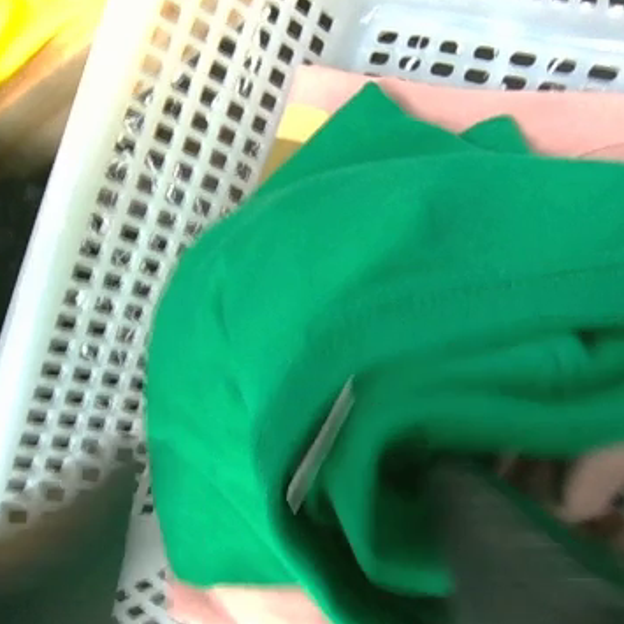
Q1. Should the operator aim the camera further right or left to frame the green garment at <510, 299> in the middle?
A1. right

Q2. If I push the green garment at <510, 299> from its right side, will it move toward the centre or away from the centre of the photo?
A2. toward the centre

